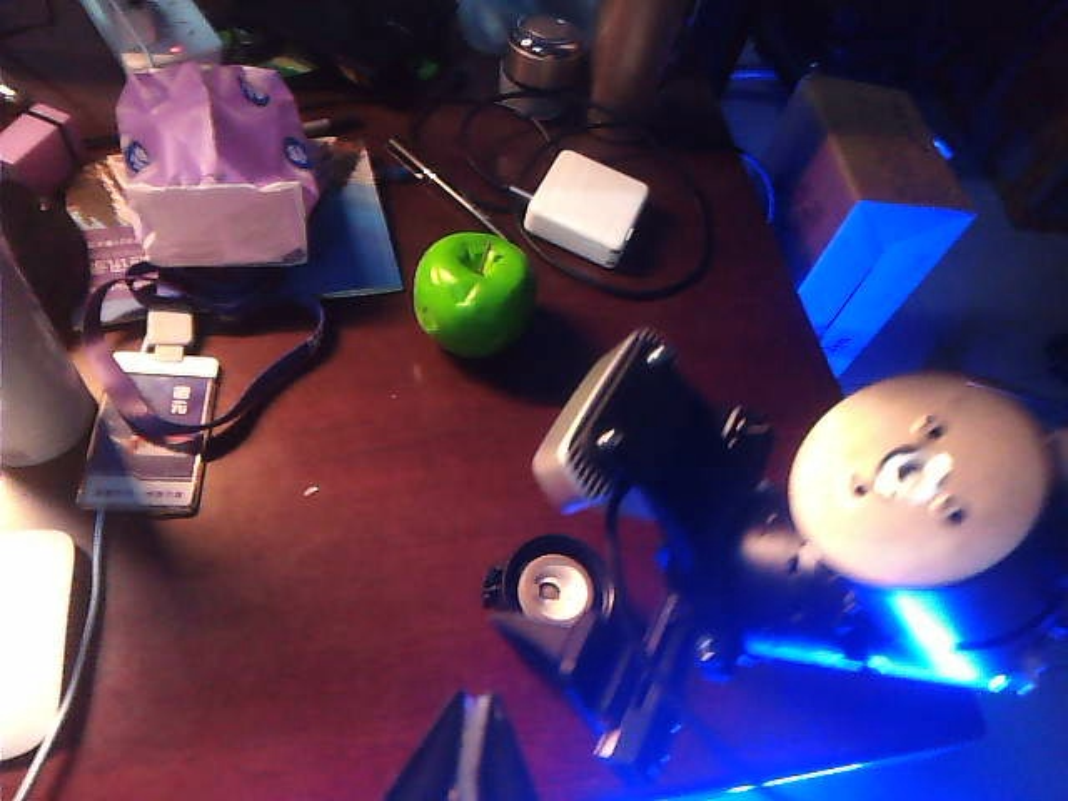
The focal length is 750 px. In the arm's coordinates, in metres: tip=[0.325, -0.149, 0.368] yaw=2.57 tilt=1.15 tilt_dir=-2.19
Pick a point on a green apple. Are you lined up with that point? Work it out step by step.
Green apple: at (473, 292)
Spot straight below the gripper: below the picture
Gap right in the picture: about -0.013 m
Gap up in the picture: about 0.305 m
Picture right, in the arm's axes = (cos(yaw), sin(yaw)) = (cos(2.57), sin(2.57)) = (-0.841, 0.541)
Picture up, in the arm's axes = (-sin(yaw), cos(yaw)) = (-0.541, -0.841)
Move = gap right * picture right + gap up * picture up = -0.013 * (-0.841, 0.541) + 0.305 * (-0.541, -0.841) = (-0.154, -0.264) m
New position = tip + move = (0.325, -0.149) + (-0.154, -0.264) = (0.171, -0.413) m
Length of the move = sqrt((-0.154)^2 + (-0.264)^2) = 0.306 m
Lined up (within 0.02 m)? 0.306 >= 0.02, so no
